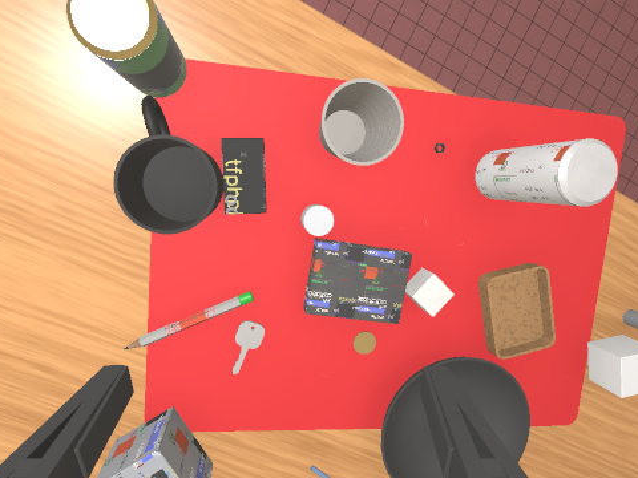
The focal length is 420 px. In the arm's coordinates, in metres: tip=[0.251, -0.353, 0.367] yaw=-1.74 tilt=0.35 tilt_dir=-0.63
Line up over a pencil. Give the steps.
Pencil: pixel (192, 320)
Going straight down, the gripper lands at: (257, 227)
Gap right in the image ≈ -0.066 m
Gap up in the image ≈ -0.090 m
Image right, in the arm's axes = (cos(yaw), sin(yaw)) = (cos(-1.74), sin(-1.74)) = (-0.168, -0.986)
Image up, in the arm's axes = (-sin(yaw), cos(yaw)) = (0.986, -0.168)
Move = gap right · image right + gap up · image up = -0.066 · (-0.168, -0.986) + (-0.090) · (0.986, -0.168) = (-0.078, 0.080) m
New position = tip + move = (0.251, -0.353) + (-0.078, 0.080) = (0.173, -0.273) m
Length of the move = √((-0.078)² + 0.080²) = 0.112 m
Lined up already (within 0.02 m)? 0.112 ≥ 0.02, so no
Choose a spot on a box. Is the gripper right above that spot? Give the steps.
Box: pixel (243, 175)
Going straight down, the gripper lands at: (257, 227)
Gap right in the image ≈ -0.013 m
Gap up in the image ≈ 0.051 m
Image right, in the arm's axes = (cos(yaw), sin(yaw)) = (cos(-1.74), sin(-1.74)) = (-0.168, -0.986)
Image up, in the arm's axes = (-sin(yaw), cos(yaw)) = (0.986, -0.168)
Move = gap right · image right + gap up · image up = -0.013 · (-0.168, -0.986) + 0.051 · (0.986, -0.168) = (0.052, 0.004) m
New position = tip + move = (0.251, -0.353) + (0.052, 0.004) = (0.303, -0.349) m
Length of the move = √(0.052² + 0.004²) = 0.052 m
Lined up (within 0.02 m)? 0.052 ≥ 0.02, so no
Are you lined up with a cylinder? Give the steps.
Cylinder: pixel (318, 219)
Going straight down, the gripper lands at: (257, 227)
Gap right in the image ≈ 0.058 m
Gap up in the image ≈ 0.009 m
Image right, in the arm's axes = (cos(yaw), sin(yaw)) = (cos(-1.74), sin(-1.74)) = (-0.168, -0.986)
Image up, in the arm's axes = (-sin(yaw), cos(yaw)) = (0.986, -0.168)
Move = gap right · image right + gap up · image up = 0.058 · (-0.168, -0.986) + 0.009 · (0.986, -0.168) = (-0.001, -0.059) m
New position = tip + move = (0.251, -0.353) + (-0.001, -0.059) = (0.250, -0.412) m
Length of the move = √((-0.001)² + (-0.059)²) = 0.059 m
Lined up (within 0.02 m)? 0.059 ≥ 0.02, so no
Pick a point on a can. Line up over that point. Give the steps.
Can: pixel (130, 43)
Going straight down, the gripper lands at: (257, 227)
Gap right in the image ≈ -0.078 m
Gap up in the image ≈ 0.132 m
Image right, in the arm's axes = (cos(yaw), sin(yaw)) = (cos(-1.74), sin(-1.74)) = (-0.168, -0.986)
Image up, in the arm's axes = (-sin(yaw), cos(yaw)) = (0.986, -0.168)
Move = gap right · image right + gap up · image up = -0.078 · (-0.168, -0.986) + 0.132 · (0.986, -0.168) = (0.143, 0.055) m
New position = tip + move = (0.251, -0.353) + (0.143, 0.055) = (0.394, -0.298) m
Length of the move = √(0.143² + 0.055²) = 0.153 m
Lined up already (within 0.02 m)? 0.153 ≥ 0.02, so no
